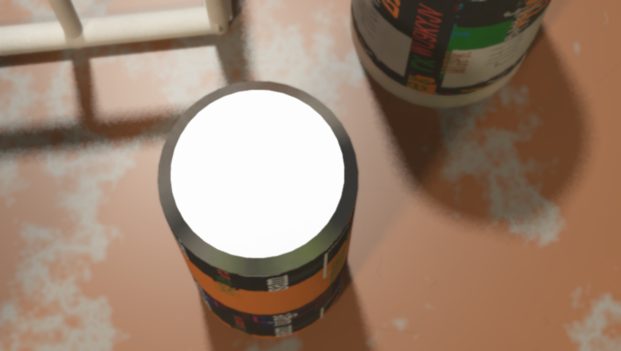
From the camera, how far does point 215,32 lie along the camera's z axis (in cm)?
51.0

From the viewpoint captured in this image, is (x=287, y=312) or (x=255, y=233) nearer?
(x=255, y=233)

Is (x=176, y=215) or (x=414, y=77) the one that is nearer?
(x=176, y=215)

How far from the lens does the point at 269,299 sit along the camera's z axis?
1.321 feet

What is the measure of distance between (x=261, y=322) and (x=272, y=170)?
96 millimetres

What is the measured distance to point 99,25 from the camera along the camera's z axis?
19.91 inches

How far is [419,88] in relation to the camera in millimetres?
493

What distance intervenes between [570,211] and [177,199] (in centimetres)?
18.7

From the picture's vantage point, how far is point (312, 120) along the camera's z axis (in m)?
0.370

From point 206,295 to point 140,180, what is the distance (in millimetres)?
75

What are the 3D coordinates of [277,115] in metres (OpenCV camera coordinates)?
(-0.009, -0.016, 0.371)

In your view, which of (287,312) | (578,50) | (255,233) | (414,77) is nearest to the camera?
(255,233)

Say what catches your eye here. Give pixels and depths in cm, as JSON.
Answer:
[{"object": "can", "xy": [261, 204], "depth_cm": 36.5}]

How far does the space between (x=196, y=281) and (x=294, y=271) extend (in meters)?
0.074

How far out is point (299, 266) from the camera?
1.198 ft

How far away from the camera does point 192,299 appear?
0.494 m

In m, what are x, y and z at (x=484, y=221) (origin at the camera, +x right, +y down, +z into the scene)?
(0.062, 0.016, 0.501)

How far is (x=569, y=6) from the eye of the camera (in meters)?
0.521
